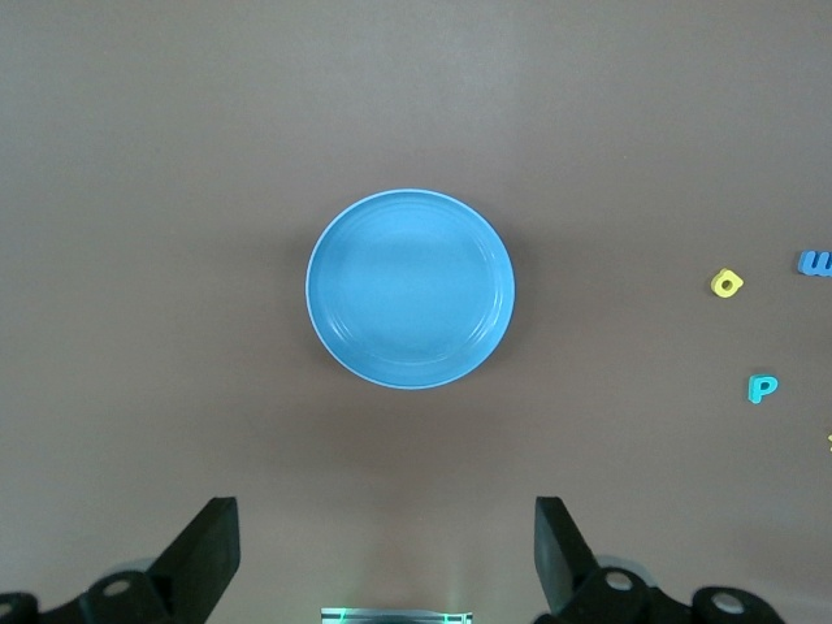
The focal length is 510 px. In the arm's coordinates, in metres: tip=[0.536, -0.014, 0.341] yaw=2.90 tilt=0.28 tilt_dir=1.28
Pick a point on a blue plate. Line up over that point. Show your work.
Blue plate: pixel (410, 290)
Where the gripper would land: (412, 255)
Offset right in the picture: about -0.004 m
Offset up in the picture: about -0.035 m
Picture right, in the arm's axes = (cos(yaw), sin(yaw)) = (cos(2.90), sin(2.90)) = (-0.971, 0.239)
Picture up, in the arm's axes = (-sin(yaw), cos(yaw)) = (-0.239, -0.971)
Move = offset right * picture right + offset up * picture up = -0.004 * (-0.971, 0.239) + (-0.035) * (-0.239, -0.971) = (0.012, 0.033) m
New position = tip + move = (0.536, -0.014) + (0.012, 0.033) = (0.548, 0.019) m
Distance to move = sqrt(0.012^2 + 0.033^2) = 0.035 m
Lined up before moving (within 0.02 m)? 0.035 >= 0.02, so no
